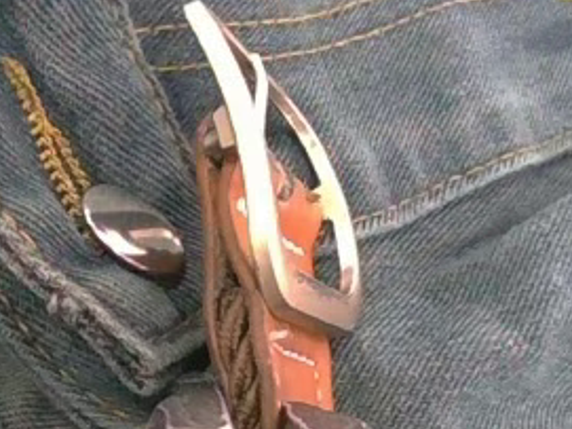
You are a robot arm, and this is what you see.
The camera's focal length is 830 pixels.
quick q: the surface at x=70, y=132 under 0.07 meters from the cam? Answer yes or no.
No

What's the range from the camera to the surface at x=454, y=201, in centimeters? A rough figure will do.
~15 centimeters

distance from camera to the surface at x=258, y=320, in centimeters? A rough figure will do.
~9 centimeters

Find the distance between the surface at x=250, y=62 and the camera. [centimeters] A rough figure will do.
~12 centimeters

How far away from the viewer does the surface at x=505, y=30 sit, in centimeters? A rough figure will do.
~17 centimeters

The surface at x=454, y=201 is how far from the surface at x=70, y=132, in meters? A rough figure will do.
~0.07 meters

